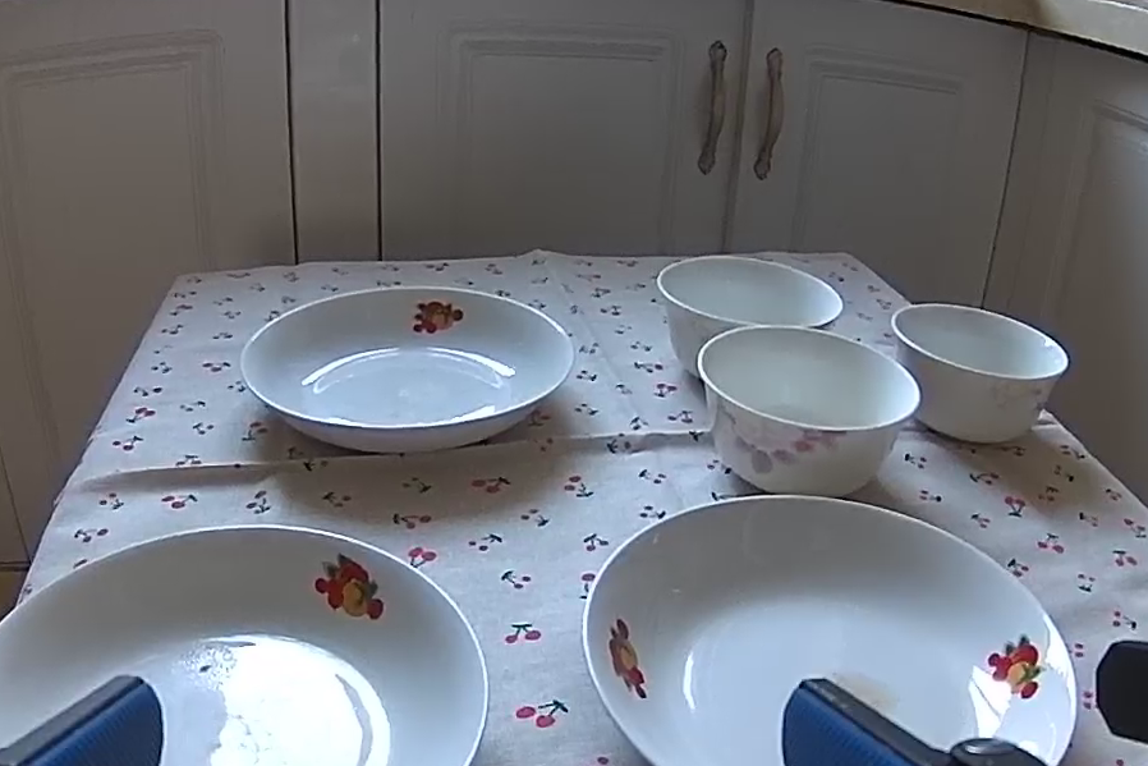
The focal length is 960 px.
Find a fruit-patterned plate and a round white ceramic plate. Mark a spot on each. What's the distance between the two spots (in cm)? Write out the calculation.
Fruit-patterned plate: at (367, 367), depth: about 56.9 cm
Round white ceramic plate: at (317, 678), depth: about 33.8 cm
Offset across the image: about 13.5 cm
Depth offset = 56.9 - 33.8 = 23.1 cm
Total distance = sqrt(offset across the image^2 + depth offset^2) = sqrt(13.5^2 + 23.1^2) = 26.8 cm
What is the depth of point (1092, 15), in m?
0.754
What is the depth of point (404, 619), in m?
0.341
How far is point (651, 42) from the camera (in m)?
0.896
